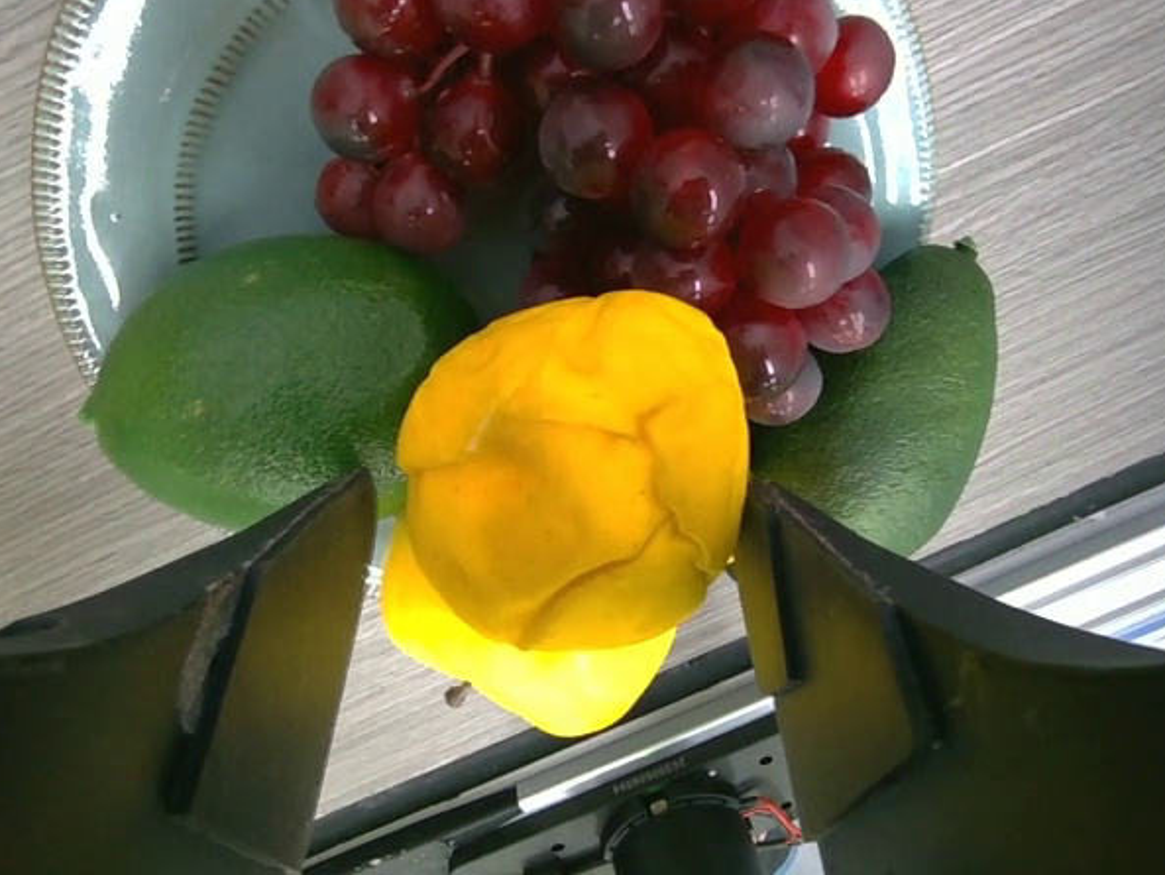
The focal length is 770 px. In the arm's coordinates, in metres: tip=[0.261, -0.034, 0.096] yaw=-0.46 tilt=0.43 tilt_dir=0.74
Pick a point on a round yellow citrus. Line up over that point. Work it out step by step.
Round yellow citrus: at (547, 669)
Spot straight below the gripper: (554, 495)
Error right in the picture ≈ -0.002 m
Error up in the picture ≈ -0.046 m
Picture right, in the arm's axes = (cos(yaw), sin(yaw)) = (cos(-0.46), sin(-0.46)) = (0.896, -0.444)
Picture up, in the arm's axes = (-sin(yaw), cos(yaw)) = (0.444, 0.896)
Move = error right × picture right + error up × picture up = -0.002 × (0.896, -0.444) + (-0.046) × (0.444, 0.896) = (-0.022, -0.040) m
New position = tip + move = (0.261, -0.034) + (-0.022, -0.040) = (0.239, -0.074) m
Distance to move = √((-0.022)² + (-0.040)²) = 0.046 m
Lined up already (within 0.02 m)? 0.046 ≥ 0.02, so no
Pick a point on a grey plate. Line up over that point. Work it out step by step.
Grey plate: at (154, 109)
Spot straight below the gripper: (554, 495)
Error right in the picture ≈ -0.077 m
Error up in the picture ≈ 0.065 m
Picture right, in the arm's axes = (cos(yaw), sin(yaw)) = (cos(-0.46), sin(-0.46)) = (0.896, -0.444)
Picture up, in the arm's axes = (-sin(yaw), cos(yaw)) = (0.444, 0.896)
Move = error right × picture right + error up × picture up = -0.077 × (0.896, -0.444) + 0.065 × (0.444, 0.896) = (-0.040, 0.092) m
New position = tip + move = (0.261, -0.034) + (-0.040, 0.092) = (0.221, 0.058) m
Distance to move = √((-0.040)² + 0.092²) = 0.100 m
Lined up already (within 0.02 m)? 0.100 ≥ 0.02, so no
